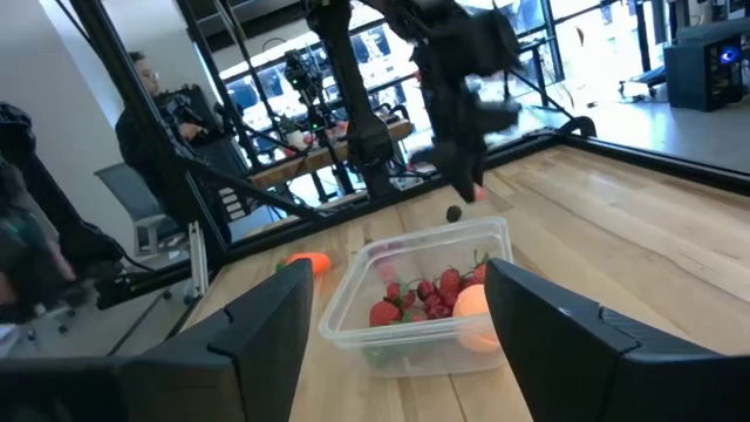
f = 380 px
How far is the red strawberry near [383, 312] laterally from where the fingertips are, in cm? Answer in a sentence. Measured left/right from the fingertips, the red strawberry near [383, 312] sits 0.1 cm to the left.
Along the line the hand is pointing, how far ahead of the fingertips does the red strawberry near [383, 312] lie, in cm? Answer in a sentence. The along-axis distance from the fingertips to the red strawberry near [383, 312] works out to 22.1 cm.
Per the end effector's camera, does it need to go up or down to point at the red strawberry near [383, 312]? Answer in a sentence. To line up on the red strawberry near [383, 312], the camera view shows the gripper should go down.
